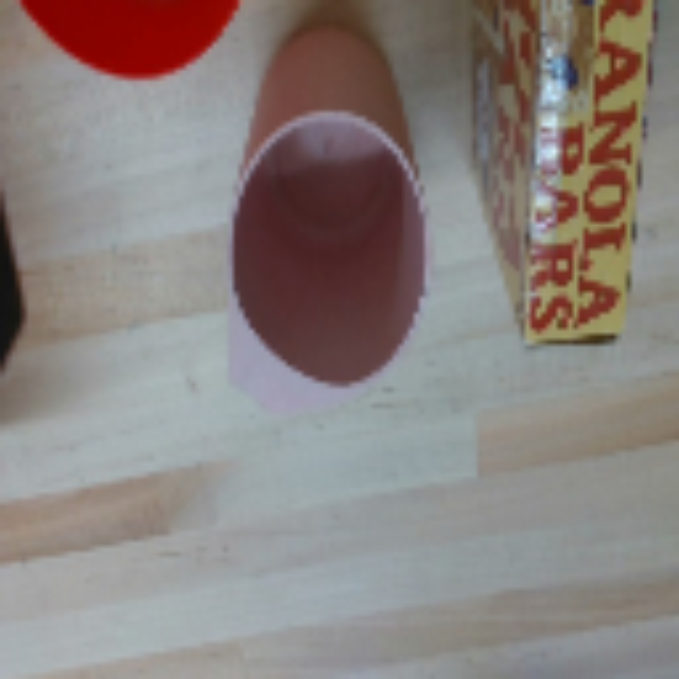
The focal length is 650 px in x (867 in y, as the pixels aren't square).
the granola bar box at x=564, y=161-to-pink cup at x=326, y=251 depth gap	12.1 cm.
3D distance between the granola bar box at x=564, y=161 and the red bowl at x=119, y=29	18.2 cm.
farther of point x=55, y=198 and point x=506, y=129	Point x=55, y=198.
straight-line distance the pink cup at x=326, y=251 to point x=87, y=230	12.5 cm.
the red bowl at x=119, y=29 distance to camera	27.3 cm.
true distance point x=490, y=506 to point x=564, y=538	5.1 cm.
